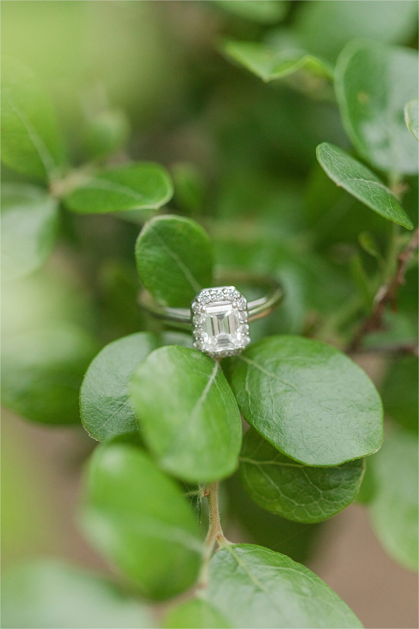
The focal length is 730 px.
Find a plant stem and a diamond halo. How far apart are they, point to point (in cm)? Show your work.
Plant stem: pixel (210, 534), depth ≈ 9.1 cm
Diamond halo: pixel (220, 321), depth ≈ 10.1 cm
Offset across the image ≈ 2.6 cm
Depth offset = 10.1 − 9.1 = 1.0 cm
Distance = √(offset across the image² + depth offset²) = √(2.6² + 1.0²) = 2.8 cm
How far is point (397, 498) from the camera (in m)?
0.130
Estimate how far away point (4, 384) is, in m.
0.114
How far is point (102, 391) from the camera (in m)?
0.094
